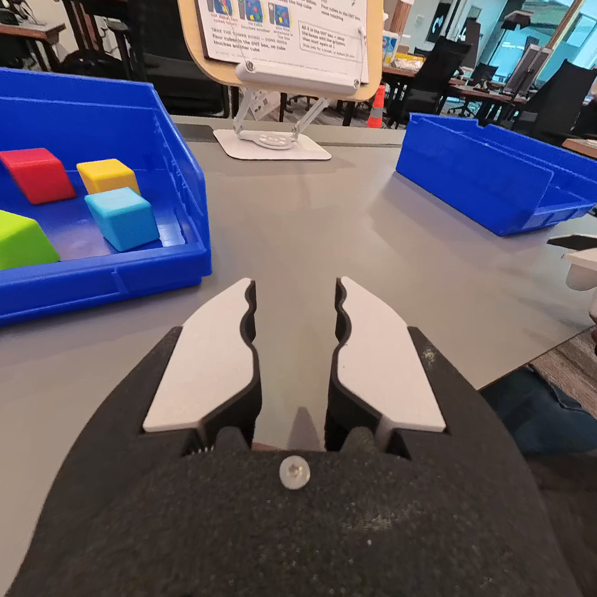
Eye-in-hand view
[request] What is the depth value of the yellow cube near <108, 176>?
a) 26 cm
b) 87 cm
c) 48 cm
[reply] a)
[request] What is the depth value of the red cube near <35, 174>?
a) 37 cm
b) 26 cm
[reply] b)
[request] What is the depth value of the green cube near <22, 240>?
a) 39 cm
b) 161 cm
c) 19 cm
d) 79 cm
[reply] c)
[request] What is the depth value of the spot at pixel <179, 53>?
a) 252 cm
b) 138 cm
c) 461 cm
d) 75 cm
[reply] b)
[request] What is the depth value of the white stand near <274, 142>?
a) 18 cm
b) 52 cm
c) 10 cm
d) 30 cm
[reply] b)
